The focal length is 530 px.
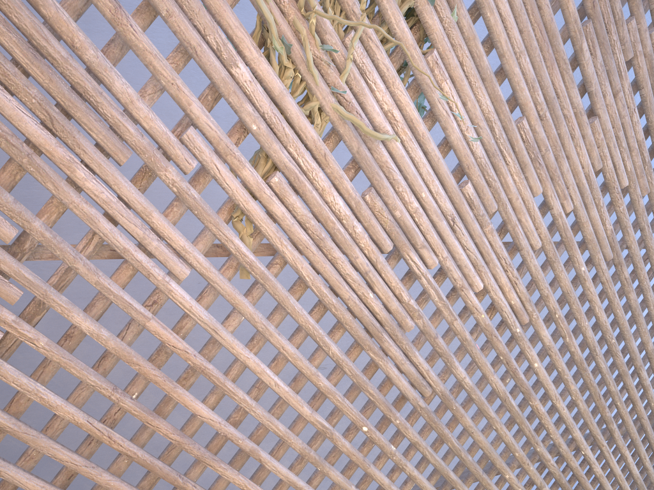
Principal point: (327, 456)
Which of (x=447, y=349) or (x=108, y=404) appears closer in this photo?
(x=447, y=349)

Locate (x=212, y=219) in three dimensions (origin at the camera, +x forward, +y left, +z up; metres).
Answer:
(1.04, 0.23, 0.47)

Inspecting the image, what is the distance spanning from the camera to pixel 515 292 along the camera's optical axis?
5.12ft

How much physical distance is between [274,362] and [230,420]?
0.18 metres

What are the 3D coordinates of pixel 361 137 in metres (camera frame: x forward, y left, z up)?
(1.16, -0.08, 0.71)

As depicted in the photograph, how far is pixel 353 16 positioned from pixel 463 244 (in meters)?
0.56

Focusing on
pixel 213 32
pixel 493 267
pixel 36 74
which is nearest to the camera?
pixel 36 74

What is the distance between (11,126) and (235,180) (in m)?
1.53

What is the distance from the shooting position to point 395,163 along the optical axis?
1.24 meters

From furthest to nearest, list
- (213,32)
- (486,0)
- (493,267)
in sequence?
(493,267) > (486,0) > (213,32)

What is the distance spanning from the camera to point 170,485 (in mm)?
2732

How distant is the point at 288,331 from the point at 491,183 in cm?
148

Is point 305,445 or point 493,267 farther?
point 493,267

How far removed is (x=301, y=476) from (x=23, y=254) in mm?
2198

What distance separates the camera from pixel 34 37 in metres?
0.82

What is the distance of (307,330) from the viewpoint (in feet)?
4.07

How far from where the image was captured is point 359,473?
3.23 meters

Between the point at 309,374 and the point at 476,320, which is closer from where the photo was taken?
the point at 309,374

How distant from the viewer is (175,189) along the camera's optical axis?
3.26 feet

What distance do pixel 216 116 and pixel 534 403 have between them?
5.89 ft

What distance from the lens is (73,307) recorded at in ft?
3.17

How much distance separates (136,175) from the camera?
101cm

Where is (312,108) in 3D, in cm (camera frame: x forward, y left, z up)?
(110, 3, 73)
